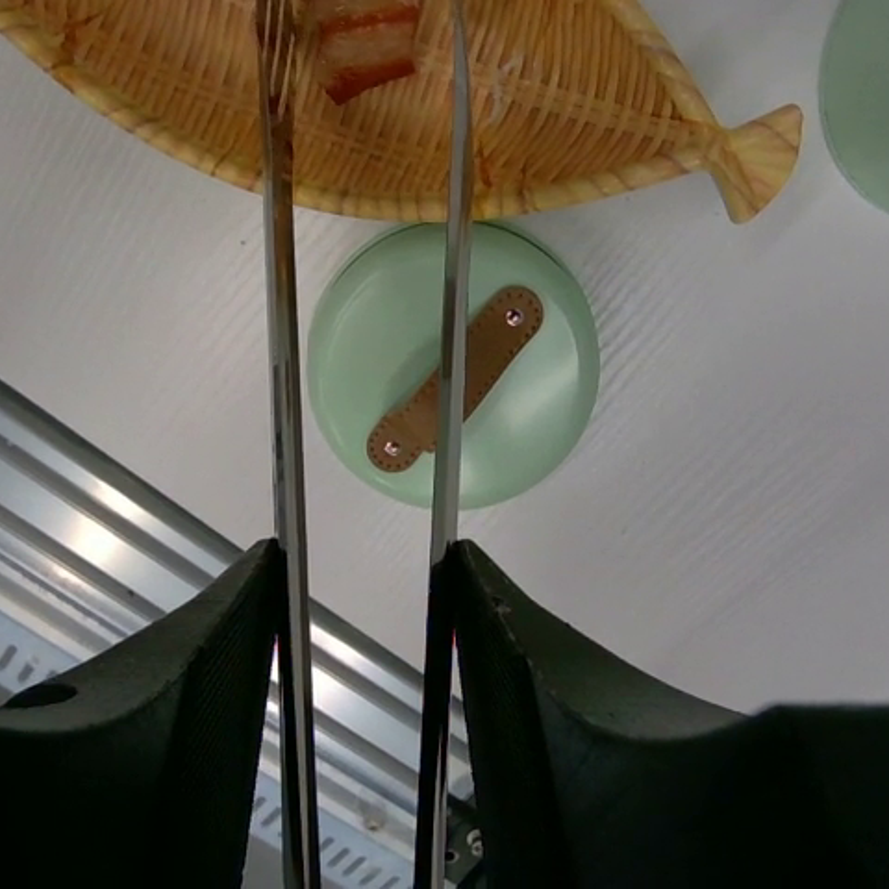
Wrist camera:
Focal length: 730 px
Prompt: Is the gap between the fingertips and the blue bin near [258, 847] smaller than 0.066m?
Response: can't see any blue bin

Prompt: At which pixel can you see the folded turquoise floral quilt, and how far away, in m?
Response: no folded turquoise floral quilt visible

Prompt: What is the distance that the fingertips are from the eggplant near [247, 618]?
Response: no eggplant in view

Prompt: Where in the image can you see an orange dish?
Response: [567, 112]

